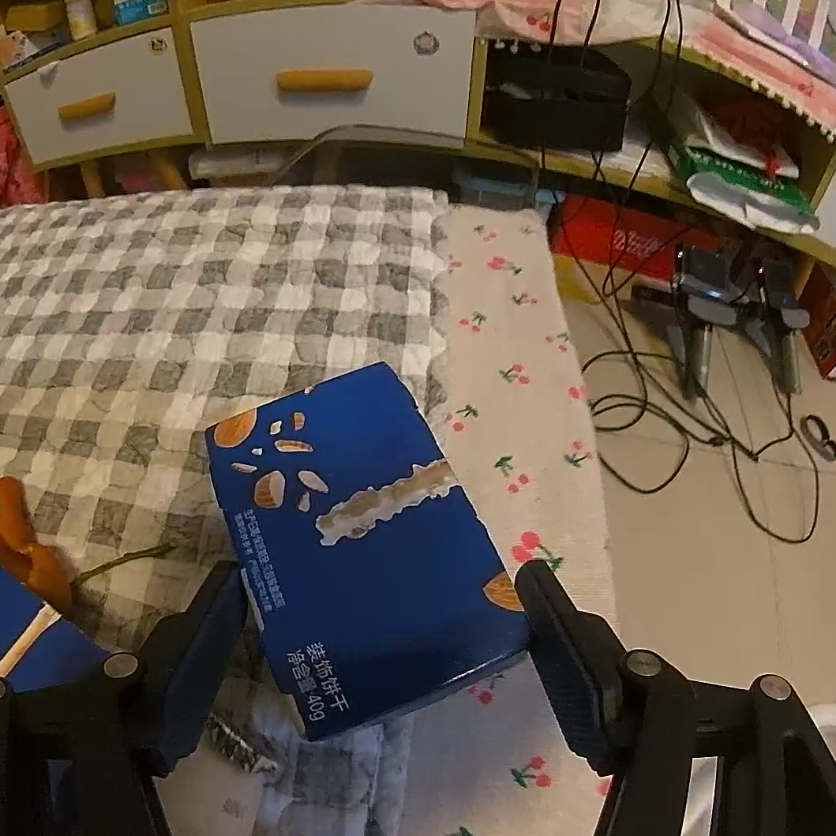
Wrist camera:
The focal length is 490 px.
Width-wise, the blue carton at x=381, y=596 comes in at 5.7cm.
